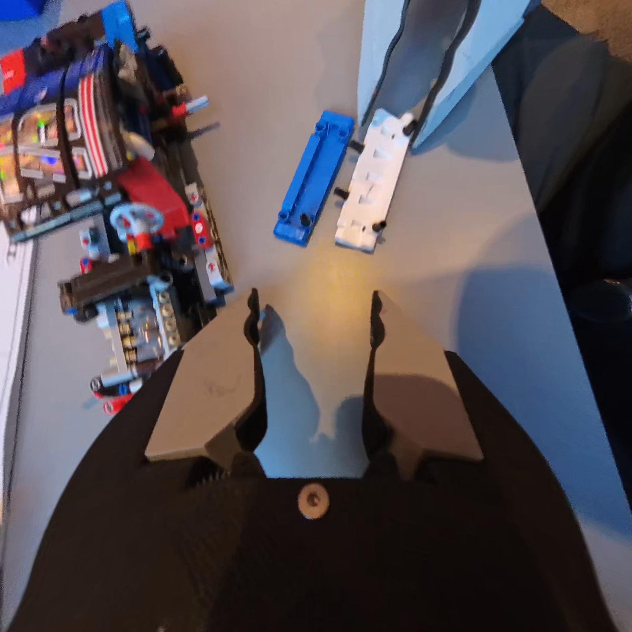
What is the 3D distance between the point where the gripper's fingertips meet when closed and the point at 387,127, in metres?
0.119

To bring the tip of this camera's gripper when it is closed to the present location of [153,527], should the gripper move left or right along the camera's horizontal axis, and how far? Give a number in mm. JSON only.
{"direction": "left", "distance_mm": 28}

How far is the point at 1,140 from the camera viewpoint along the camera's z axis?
0.129m

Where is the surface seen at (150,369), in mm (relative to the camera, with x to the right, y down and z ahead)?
(-94, 31, 150)

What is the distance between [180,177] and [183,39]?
126mm

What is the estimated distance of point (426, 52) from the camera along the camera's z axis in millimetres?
181

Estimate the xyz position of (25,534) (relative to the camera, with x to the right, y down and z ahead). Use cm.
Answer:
(-19.5, 14.7, 17.8)

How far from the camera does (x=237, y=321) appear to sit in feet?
0.342

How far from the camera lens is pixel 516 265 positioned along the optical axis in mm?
158

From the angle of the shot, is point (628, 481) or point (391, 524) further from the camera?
point (628, 481)

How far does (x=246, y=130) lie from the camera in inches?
7.59

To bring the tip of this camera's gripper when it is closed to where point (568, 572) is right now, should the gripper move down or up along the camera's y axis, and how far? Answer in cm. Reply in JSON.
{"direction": "down", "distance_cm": 5.8}

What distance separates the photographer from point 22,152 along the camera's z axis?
0.126 m

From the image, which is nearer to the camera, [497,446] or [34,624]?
[34,624]

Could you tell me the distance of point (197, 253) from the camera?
0.174 meters

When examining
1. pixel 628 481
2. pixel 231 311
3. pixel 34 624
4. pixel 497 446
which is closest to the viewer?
pixel 34 624

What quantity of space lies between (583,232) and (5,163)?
0.327 m

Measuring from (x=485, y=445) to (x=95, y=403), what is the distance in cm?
22.9

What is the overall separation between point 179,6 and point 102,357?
28.2 centimetres

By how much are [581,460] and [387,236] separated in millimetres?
163

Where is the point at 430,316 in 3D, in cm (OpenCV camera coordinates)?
(7.0, 0.0, 16.1)

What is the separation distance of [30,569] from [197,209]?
0.262 meters

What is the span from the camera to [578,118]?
0.709ft

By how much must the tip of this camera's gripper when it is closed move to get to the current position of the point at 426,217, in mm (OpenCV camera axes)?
(71, -48, 16)

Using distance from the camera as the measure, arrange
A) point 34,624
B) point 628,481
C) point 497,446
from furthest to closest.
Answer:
1. point 628,481
2. point 497,446
3. point 34,624

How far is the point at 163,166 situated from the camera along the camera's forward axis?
176 mm
